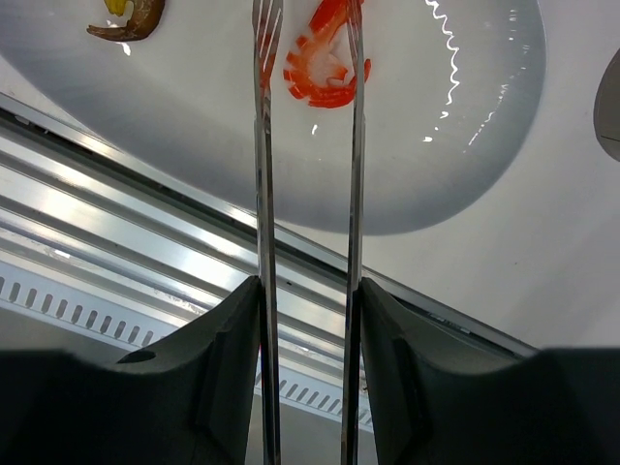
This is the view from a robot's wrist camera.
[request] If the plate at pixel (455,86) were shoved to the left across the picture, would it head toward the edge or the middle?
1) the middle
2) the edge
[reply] 1) the middle
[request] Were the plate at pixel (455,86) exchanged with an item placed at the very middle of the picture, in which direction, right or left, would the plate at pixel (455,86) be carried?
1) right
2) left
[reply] 2) left
